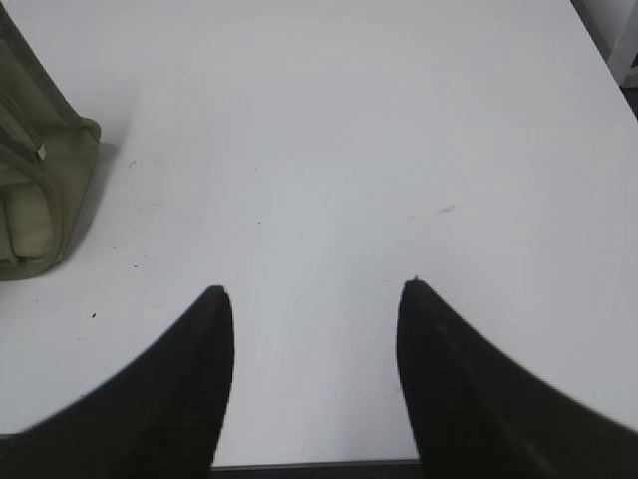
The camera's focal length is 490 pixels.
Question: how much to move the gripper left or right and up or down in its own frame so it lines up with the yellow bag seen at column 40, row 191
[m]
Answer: 0.21 m to the left / 0.07 m down

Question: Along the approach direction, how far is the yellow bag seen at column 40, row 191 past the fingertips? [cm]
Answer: 27 cm

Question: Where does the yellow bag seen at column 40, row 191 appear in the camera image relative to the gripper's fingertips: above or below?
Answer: above

